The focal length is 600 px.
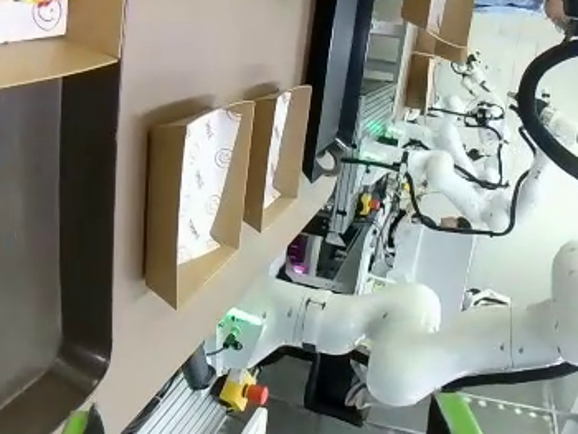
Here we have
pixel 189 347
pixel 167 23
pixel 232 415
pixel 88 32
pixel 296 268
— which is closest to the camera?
pixel 88 32

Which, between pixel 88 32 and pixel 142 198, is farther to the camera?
pixel 142 198

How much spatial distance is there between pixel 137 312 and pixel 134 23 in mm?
220

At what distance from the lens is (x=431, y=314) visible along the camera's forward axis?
105.9cm

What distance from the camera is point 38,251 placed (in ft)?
1.02

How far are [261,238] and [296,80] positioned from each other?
208 millimetres

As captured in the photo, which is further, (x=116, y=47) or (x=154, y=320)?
(x=154, y=320)

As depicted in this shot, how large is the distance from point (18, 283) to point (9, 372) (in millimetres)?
52

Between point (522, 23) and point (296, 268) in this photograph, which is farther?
point (522, 23)

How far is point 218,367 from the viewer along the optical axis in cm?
108.8

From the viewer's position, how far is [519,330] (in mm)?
933

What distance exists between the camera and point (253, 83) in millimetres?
607

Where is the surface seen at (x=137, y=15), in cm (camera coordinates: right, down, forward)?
(-9.7, -13.0, 36.3)

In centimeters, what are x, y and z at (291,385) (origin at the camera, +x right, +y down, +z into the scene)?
(2.0, 127.6, 441.7)

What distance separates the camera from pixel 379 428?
4504mm

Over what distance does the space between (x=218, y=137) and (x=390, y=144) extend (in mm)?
2593

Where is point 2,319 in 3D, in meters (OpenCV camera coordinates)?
(-0.151, 0.054, 0.287)

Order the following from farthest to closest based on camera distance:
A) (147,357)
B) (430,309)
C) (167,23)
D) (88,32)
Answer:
(430,309) → (147,357) → (167,23) → (88,32)

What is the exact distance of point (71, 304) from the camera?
0.34 meters

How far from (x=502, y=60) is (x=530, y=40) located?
28.6cm

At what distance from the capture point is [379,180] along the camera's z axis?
9.669 ft

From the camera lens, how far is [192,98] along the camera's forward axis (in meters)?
0.47

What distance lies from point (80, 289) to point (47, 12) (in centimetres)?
16.3
